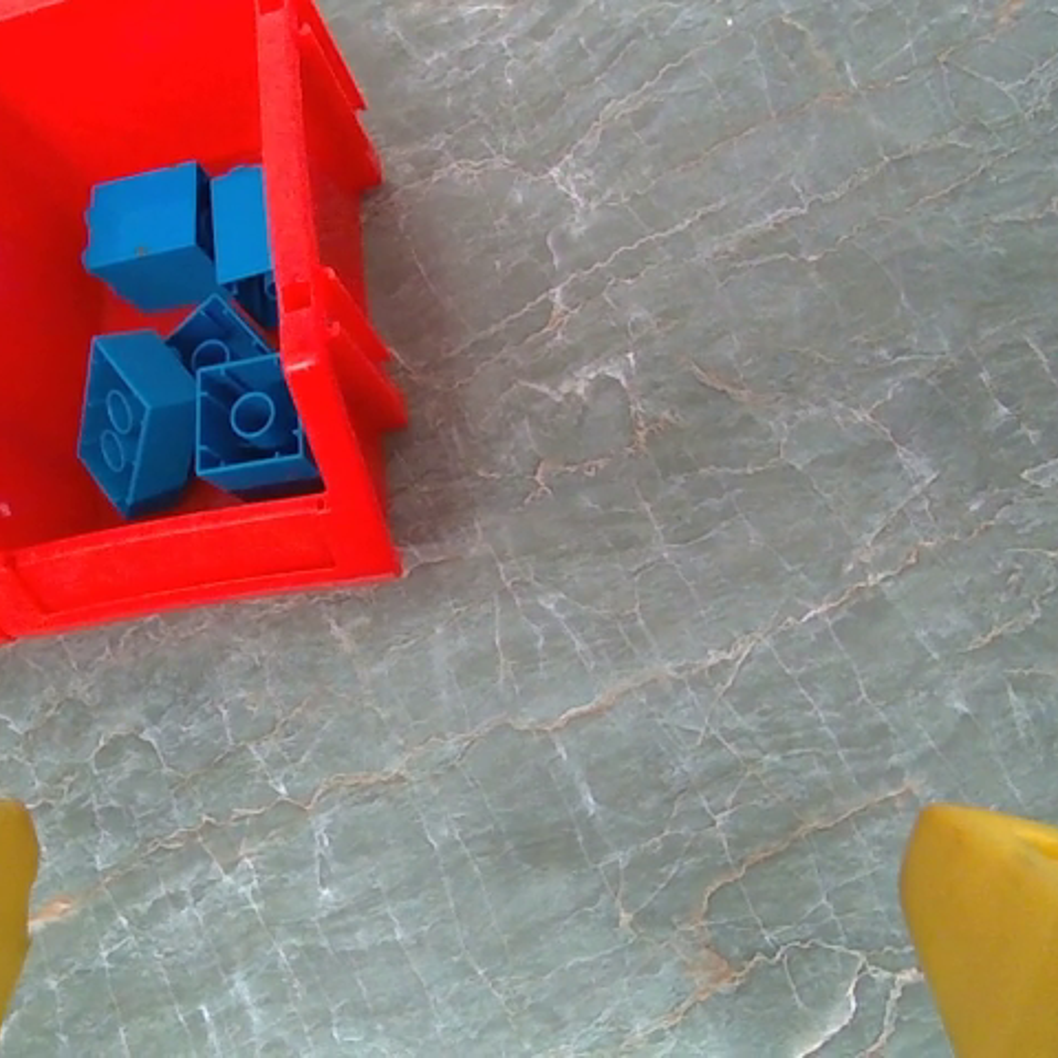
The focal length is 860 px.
> Width across the blue lego near <148, 219>, please. Answer in m.
0.041
> Using depth, how far is the blue brick near <252, 450> from the blue lego near <148, 219> in m?
0.088
